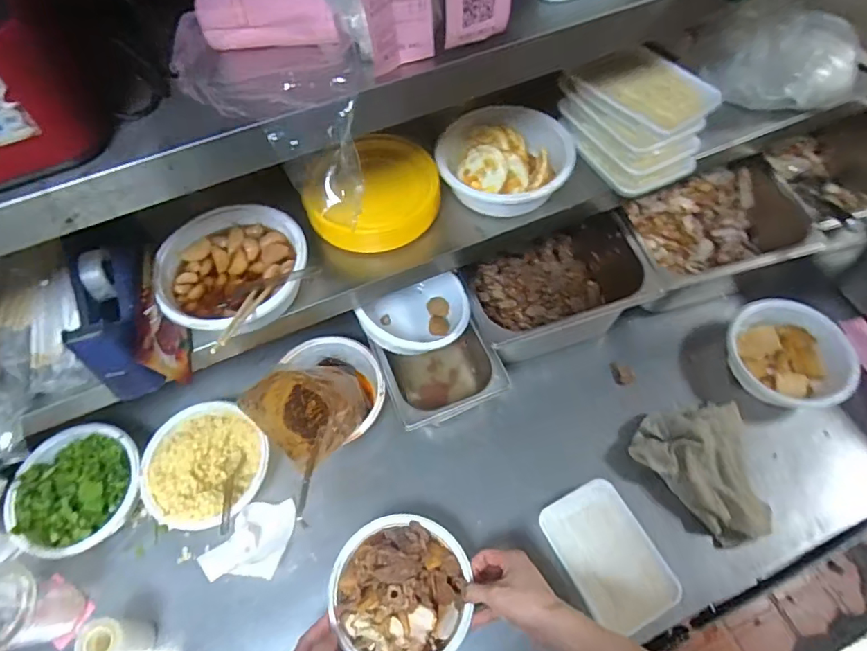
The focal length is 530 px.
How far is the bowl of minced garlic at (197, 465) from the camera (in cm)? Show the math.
Edge pixels: (205, 402), (205, 529)
Physical span ≈ 18.1 cm
Apparent span = 529 − 402 = 127 px
Distance = focal length × physical span / apparent span = 530 × 18.1 / 127 = 75.5 cm
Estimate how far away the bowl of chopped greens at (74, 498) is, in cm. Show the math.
Edge pixels: (7, 495), (138, 495)
Physical span ≈ 18.3 cm
Apparent span = 138 − 7 = 131 px
Distance = focal length × physical span / apparent span = 530 × 18.3 / 131 = 74.0 cm
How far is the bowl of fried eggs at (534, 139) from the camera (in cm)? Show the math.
Edge pixels: (435, 161), (576, 161)
Physical span ≈ 18.0 cm
Apparent span = 576 − 435 = 141 px
Distance = focal length × physical span / apparent span = 530 × 18.0 / 141 = 67.7 cm
